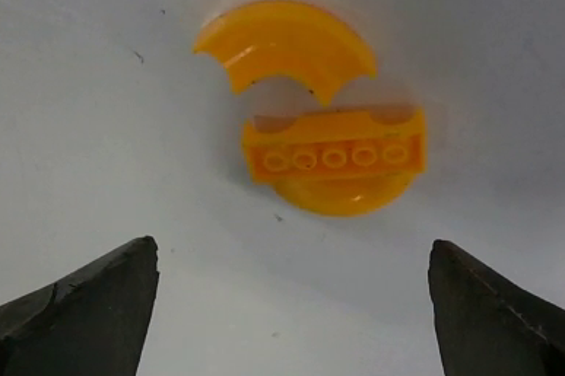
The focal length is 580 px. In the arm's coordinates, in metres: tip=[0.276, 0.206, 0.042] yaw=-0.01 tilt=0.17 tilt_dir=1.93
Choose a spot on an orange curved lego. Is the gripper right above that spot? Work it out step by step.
Orange curved lego: pixel (262, 40)
Where the gripper would land: (299, 183)
Error right in the image ≈ -0.007 m
Error up in the image ≈ 0.047 m
Image right, in the arm's axes = (cos(yaw), sin(yaw)) = (cos(-0.01), sin(-0.01)) = (1.000, -0.010)
Image up, in the arm's axes = (-sin(yaw), cos(yaw)) = (0.010, 1.000)
Move = error right × image right + error up × image up = -0.007 × (1.000, -0.010) + 0.047 × (0.010, 1.000) = (-0.007, 0.047) m
Target = tip + move = (0.276, 0.206) + (-0.007, 0.047) = (0.269, 0.253) m
Length of the move = √((-0.007)² + 0.047²) = 0.048 m
Lined up (within 0.02 m)? 0.048 ≥ 0.02, so no
